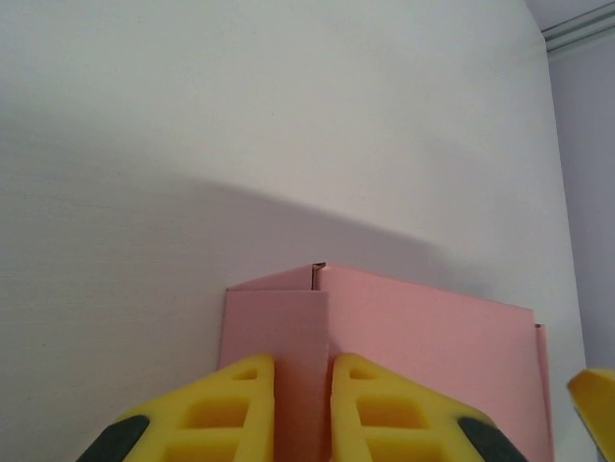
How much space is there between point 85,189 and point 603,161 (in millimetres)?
772

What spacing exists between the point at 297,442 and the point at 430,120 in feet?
0.719

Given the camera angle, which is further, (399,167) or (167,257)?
(399,167)

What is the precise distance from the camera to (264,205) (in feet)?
0.443

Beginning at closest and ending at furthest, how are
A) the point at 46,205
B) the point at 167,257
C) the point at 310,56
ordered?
the point at 46,205
the point at 167,257
the point at 310,56

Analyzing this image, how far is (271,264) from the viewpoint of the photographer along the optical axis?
0.135 metres

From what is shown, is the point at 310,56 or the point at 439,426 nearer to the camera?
the point at 439,426

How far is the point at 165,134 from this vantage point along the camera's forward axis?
4.33 inches

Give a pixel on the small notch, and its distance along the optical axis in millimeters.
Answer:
(318, 266), 92 millimeters

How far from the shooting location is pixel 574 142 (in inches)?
26.23

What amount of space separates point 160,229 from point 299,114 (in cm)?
7.6

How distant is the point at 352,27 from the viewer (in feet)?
0.627

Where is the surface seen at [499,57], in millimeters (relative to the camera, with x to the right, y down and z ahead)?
(197, -178, 396)

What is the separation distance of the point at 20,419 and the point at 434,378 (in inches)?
4.12

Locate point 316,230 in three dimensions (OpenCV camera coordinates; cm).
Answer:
(0.3, 0.0, 15.4)

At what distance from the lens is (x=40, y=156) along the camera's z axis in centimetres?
8.6

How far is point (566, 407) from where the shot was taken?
0.445m

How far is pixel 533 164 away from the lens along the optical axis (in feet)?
1.523

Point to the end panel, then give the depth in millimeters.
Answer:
(276,316), 95 millimeters
